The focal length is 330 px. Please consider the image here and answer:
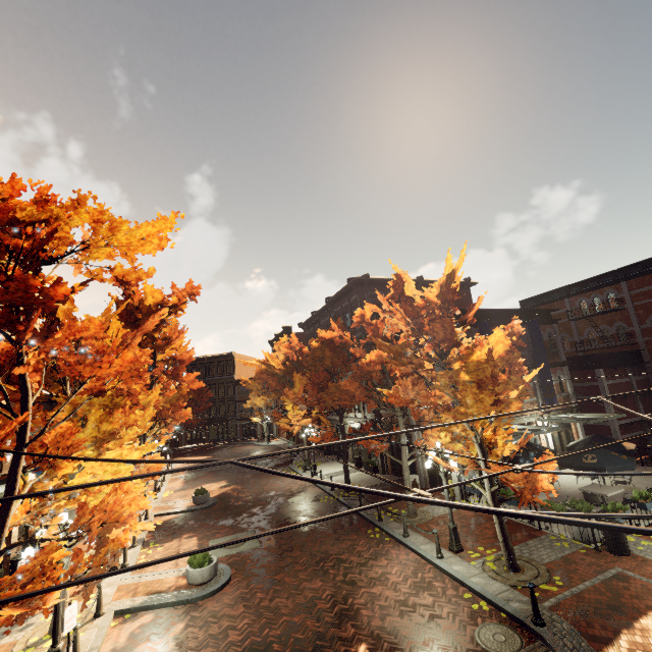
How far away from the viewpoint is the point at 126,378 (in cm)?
691

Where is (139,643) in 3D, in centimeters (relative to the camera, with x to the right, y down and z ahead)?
(-506, 859, 883)

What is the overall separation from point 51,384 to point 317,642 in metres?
11.6

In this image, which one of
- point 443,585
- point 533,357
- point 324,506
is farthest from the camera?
point 533,357

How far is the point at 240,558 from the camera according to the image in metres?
13.0

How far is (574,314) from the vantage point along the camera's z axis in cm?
2673

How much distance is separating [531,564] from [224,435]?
51.6 m

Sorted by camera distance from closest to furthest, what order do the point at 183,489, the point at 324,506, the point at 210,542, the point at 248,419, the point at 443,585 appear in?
1. the point at 443,585
2. the point at 210,542
3. the point at 324,506
4. the point at 183,489
5. the point at 248,419

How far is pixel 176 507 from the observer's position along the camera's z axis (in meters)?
20.2

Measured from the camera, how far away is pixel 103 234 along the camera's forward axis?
630 centimetres

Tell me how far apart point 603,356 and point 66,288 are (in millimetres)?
27621

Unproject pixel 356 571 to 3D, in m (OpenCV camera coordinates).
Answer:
(1.03, 8.43, 11.22)

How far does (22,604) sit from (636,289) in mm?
32468

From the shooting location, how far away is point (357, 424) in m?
25.9

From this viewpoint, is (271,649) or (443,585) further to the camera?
(443,585)

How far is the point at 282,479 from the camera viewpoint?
24.9 meters

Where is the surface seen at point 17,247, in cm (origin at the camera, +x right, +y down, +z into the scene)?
(-531, -136, 561)

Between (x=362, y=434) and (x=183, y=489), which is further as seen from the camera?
(x=183, y=489)

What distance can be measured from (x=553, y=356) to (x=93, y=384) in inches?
957

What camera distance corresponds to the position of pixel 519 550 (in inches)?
438

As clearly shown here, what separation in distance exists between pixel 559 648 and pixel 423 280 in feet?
73.5

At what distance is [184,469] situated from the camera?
233 cm

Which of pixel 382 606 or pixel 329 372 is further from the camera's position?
pixel 329 372
